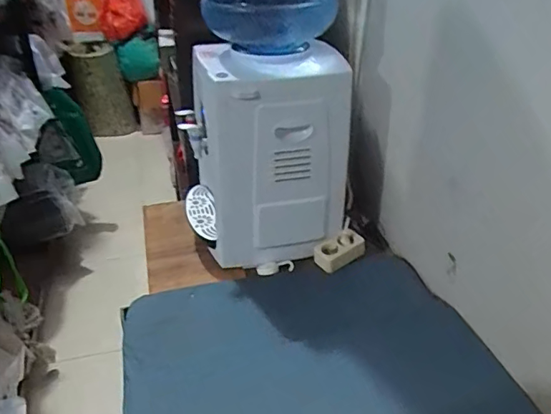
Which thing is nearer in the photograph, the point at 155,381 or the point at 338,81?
the point at 155,381

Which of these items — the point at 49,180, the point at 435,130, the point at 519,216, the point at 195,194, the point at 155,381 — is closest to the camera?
the point at 155,381

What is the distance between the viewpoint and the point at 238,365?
0.879 metres

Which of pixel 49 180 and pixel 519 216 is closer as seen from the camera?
pixel 519 216

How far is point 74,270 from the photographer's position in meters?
2.403

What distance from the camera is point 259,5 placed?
0.907 metres

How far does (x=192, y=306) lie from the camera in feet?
3.220

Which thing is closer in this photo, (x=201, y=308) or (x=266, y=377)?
(x=266, y=377)

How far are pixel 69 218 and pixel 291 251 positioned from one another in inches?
62.26

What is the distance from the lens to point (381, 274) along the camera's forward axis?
107.7 centimetres

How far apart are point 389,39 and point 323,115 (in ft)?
0.797

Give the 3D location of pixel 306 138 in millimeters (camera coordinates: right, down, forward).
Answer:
(62, -137, 1033)

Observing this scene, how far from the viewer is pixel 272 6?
3.034 feet

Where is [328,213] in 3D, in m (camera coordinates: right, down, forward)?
(0.115, 0.013, 1.124)

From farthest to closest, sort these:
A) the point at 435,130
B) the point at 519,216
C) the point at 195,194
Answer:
the point at 195,194 → the point at 435,130 → the point at 519,216

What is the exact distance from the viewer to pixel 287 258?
1152mm

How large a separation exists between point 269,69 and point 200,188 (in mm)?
419

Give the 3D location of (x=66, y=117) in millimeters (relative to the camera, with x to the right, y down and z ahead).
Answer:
(-840, -357, 2070)

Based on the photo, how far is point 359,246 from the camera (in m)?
1.156

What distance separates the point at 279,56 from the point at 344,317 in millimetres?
524

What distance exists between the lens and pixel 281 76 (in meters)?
0.970

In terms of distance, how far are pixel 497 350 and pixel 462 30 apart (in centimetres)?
62.5

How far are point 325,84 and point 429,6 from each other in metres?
0.262
